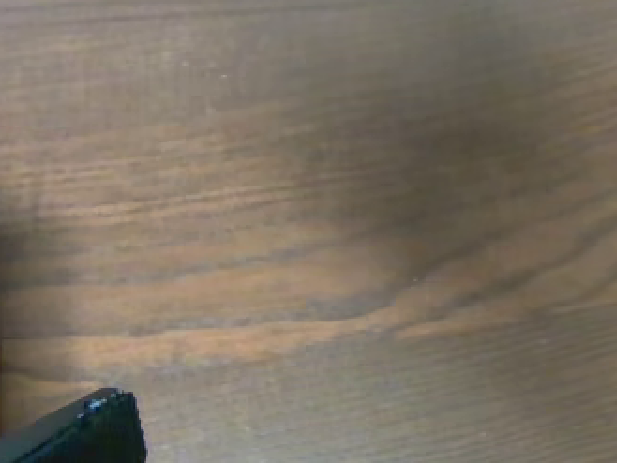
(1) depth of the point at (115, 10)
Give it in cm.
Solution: 36.3
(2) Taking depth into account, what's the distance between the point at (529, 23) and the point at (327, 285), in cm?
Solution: 19.3
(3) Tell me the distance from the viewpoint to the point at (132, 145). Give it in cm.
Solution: 33.7
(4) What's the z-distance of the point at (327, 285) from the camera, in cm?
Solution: 30.4
